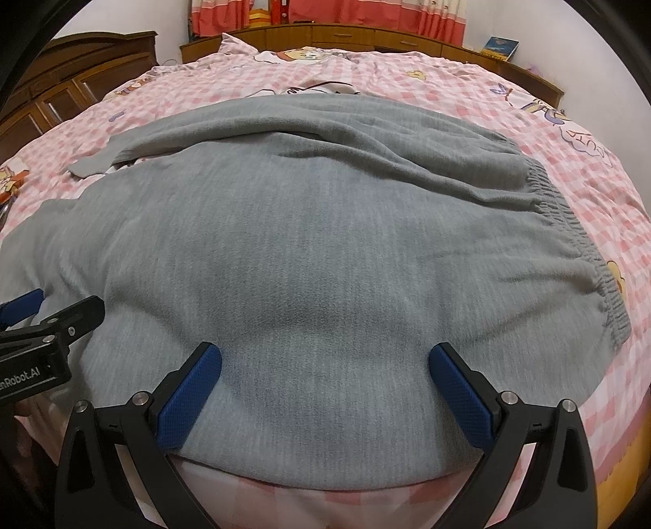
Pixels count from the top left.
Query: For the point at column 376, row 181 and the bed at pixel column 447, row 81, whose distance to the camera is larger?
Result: bed at pixel column 447, row 81
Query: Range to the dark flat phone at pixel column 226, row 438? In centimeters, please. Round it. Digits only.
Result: No dark flat phone in this image.
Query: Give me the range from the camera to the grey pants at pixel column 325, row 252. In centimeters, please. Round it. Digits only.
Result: 11
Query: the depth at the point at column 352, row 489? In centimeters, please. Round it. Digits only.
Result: 7
